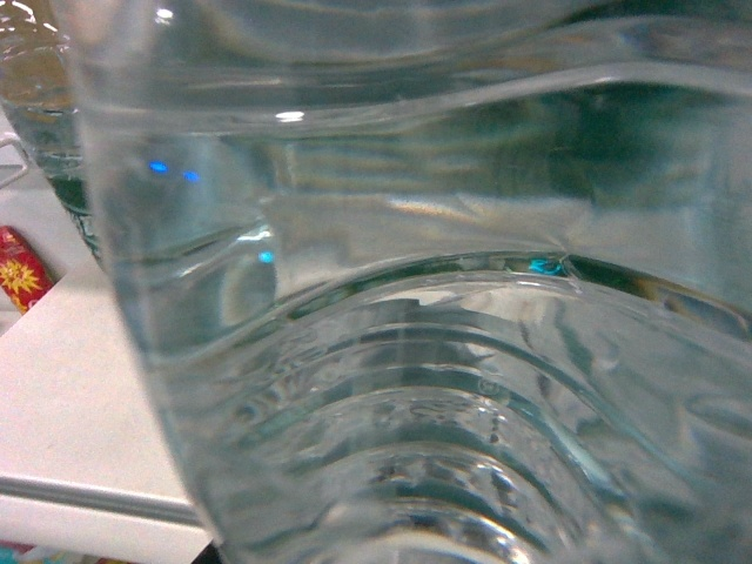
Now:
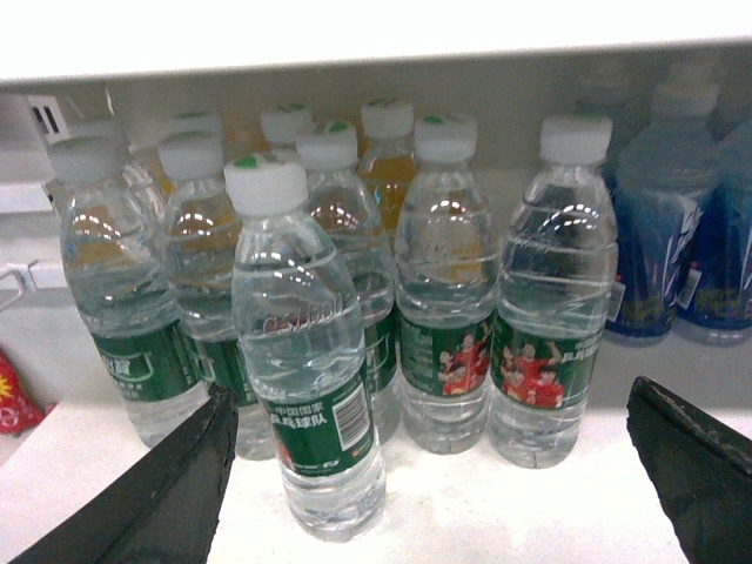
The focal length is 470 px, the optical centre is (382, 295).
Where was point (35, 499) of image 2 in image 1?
[17, 392]
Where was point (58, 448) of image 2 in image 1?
[48, 335]
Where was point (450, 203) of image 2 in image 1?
out of view
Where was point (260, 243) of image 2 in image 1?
out of view
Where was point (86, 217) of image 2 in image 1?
out of view
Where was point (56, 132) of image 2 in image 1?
out of view
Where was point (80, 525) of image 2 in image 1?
on the gripper
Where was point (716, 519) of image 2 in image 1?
on the gripper
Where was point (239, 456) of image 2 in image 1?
hidden
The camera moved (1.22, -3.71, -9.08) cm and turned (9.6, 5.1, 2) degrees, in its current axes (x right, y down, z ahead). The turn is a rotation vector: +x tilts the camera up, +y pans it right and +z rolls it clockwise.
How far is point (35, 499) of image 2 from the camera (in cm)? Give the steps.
Match in image 1: (17, 392)
Lens distortion: small
Corrected for the turn = (17, 392) rotated by (-9.6, -5.1, -2) degrees = (-73, 505)
Parallax in x = -73 - 35 = -108 px
Pixels from centre = -73 - 382 = -455 px
Depth = (focal length * move right - pixels from centre * move ahead) / parallax = (470 * 1.22 - (-455) * (-9.08)) / (-108) = (573.4 - 4131.4) / (-108) = -3558 / (-108) = 32.9 cm
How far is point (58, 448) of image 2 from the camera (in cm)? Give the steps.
Match in image 1: (48, 335)
Lens distortion: small
Corrected for the turn = (48, 335) rotated by (-9.6, -5.1, -2) degrees = (-29, 436)
Parallax in x = -29 - 58 = -87 px
Pixels from centre = -29 - 382 = -411 px
Depth = (focal length * move right - pixels from centre * move ahead) / parallax = (470 * 1.22 - (-411) * (-9.08)) / (-87) = (573.4 - 3731.88) / (-87) = -3158.48 / (-87) = 36.3 cm
